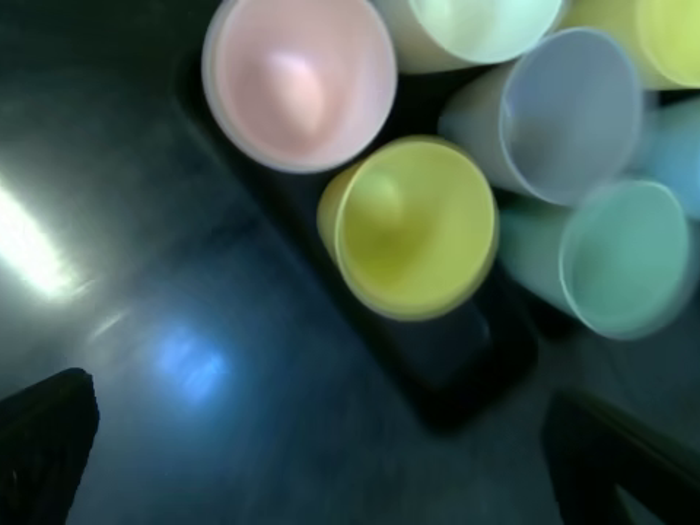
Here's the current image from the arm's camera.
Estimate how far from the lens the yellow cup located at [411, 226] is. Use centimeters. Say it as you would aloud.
Twenty-six centimetres

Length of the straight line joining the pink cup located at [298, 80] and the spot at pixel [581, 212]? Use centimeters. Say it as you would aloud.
Seventeen centimetres

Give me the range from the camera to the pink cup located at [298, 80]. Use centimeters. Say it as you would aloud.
Twenty-six centimetres

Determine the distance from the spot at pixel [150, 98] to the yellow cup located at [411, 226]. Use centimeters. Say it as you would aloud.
Sixteen centimetres

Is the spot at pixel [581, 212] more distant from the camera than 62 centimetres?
No

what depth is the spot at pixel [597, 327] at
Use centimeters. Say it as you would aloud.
Twenty-eight centimetres

